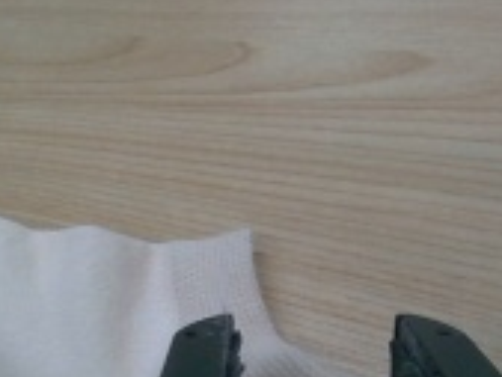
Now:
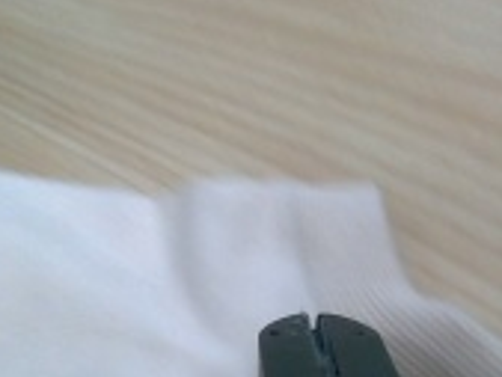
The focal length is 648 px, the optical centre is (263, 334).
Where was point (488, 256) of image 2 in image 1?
out of view
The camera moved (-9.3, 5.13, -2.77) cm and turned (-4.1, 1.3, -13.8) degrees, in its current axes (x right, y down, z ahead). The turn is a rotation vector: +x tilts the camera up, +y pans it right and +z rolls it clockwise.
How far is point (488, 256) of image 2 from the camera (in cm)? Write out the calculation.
Same point in image 1: out of view, so can't triangulate
Depth by eye: about 14.2 cm
